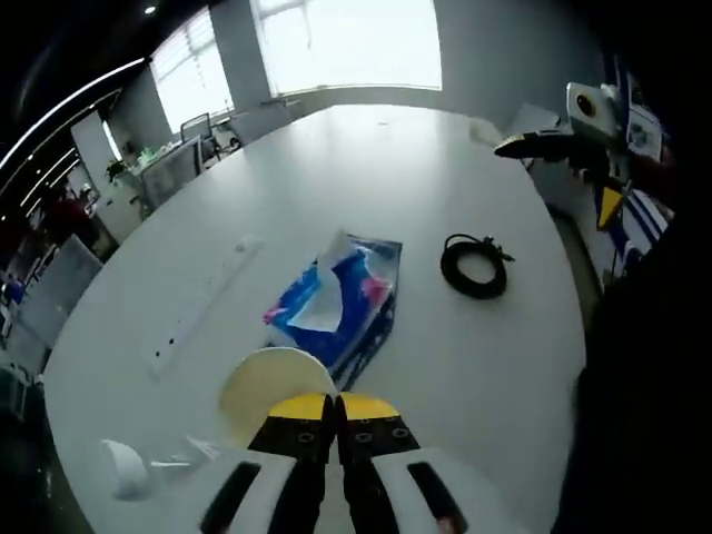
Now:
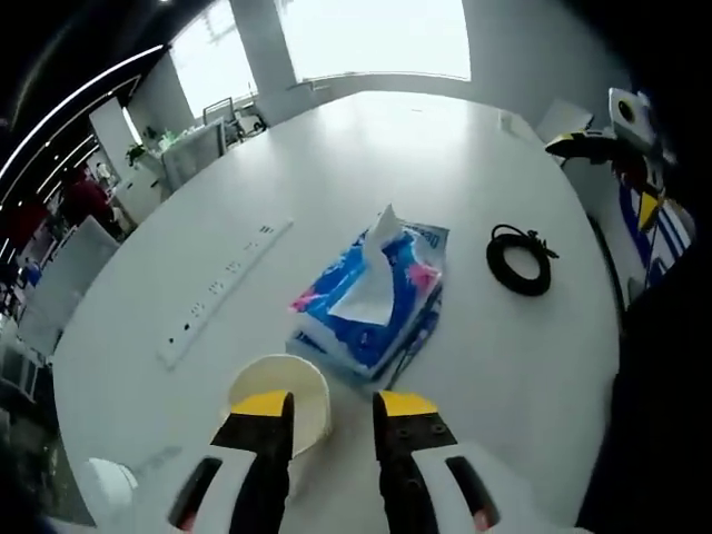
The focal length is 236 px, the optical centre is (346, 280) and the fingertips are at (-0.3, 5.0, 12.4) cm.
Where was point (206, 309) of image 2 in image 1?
[188, 323]
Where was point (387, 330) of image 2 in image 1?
[343, 337]
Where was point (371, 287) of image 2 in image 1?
[323, 301]
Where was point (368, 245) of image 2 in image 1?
[321, 264]
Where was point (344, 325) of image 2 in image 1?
[302, 334]
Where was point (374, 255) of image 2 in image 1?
[326, 273]
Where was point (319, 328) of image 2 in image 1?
[283, 337]
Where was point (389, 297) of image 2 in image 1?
[339, 309]
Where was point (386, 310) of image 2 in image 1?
[336, 320]
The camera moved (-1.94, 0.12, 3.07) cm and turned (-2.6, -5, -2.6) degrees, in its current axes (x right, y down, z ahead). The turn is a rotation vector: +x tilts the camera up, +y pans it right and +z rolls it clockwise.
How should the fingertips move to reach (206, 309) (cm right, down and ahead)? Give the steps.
Match in image 1: (188, 323)
Lens distortion: too large to triangulate
Estimated depth ≈ 29.5 cm
Right of the camera ≈ -20.1 cm
Down from the camera ≈ 4.2 cm
Offset = (right, down, depth) - fingertips = (-20.1, 4.2, 29.5) - (-0.3, 5.0, 12.4) = (-19.8, -0.8, 17.1) cm
Between the fingers? no
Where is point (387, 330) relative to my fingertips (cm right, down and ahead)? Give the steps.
Match in image 1: (343, 337)
Lens distortion: small
Without the rotation = (343, 337) rotated by (2.6, 5, 2.6) degrees = (361, 326)
Shift in x = 361 - 387 = -26 px
Pixels from centre = 361 - 346 = 15 px
Depth = (focal length × move right - pixels from centre × move ahead) / shift = (236 × (-1.94) - 15 × 3.07) / (-26) = (-457.84 - 46.05) / (-26) = -503.89 / (-26) = 19.4 cm
Right of the camera = (x - centre x) × depth / focal length = (387 - 346) × 19.4 / 236 = 3.4 cm
Down from the camera = (y - centre y) × depth / focal length = (330 - 280) × 19.4 / 236 = 4.1 cm
Offset = (right, down, depth) - fingertips = (3.4, 4.1, 19.4) - (-0.3, 5.0, 12.4) = (3.7, -0.9, 7.0) cm
Between the fingers? no
